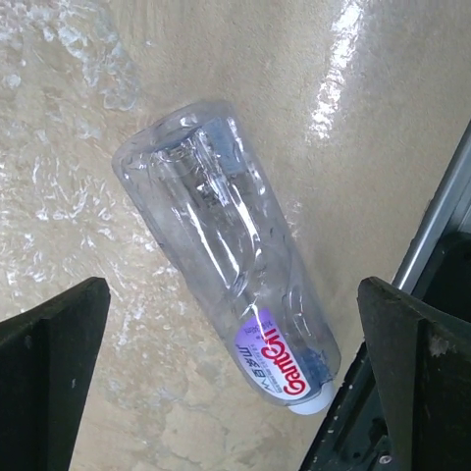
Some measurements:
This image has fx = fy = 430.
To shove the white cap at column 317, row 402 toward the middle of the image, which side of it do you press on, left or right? Right.
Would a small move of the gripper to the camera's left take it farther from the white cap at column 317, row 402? Yes.
